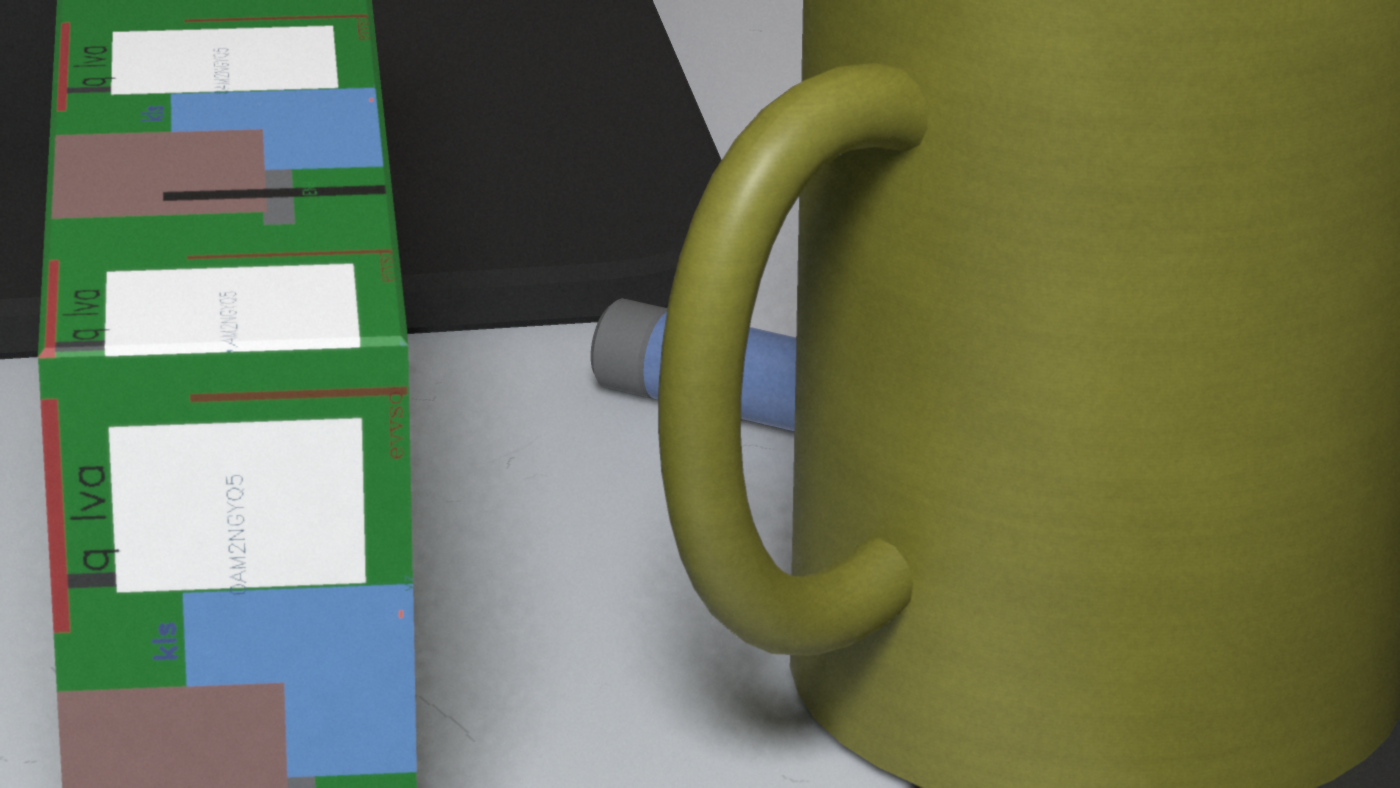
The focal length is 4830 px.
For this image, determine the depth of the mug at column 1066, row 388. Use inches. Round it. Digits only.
23

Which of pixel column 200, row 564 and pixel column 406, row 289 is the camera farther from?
pixel column 406, row 289

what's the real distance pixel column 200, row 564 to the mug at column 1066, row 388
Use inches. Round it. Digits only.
4

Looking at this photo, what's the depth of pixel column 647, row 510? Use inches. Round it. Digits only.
27

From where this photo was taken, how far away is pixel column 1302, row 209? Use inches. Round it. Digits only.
23

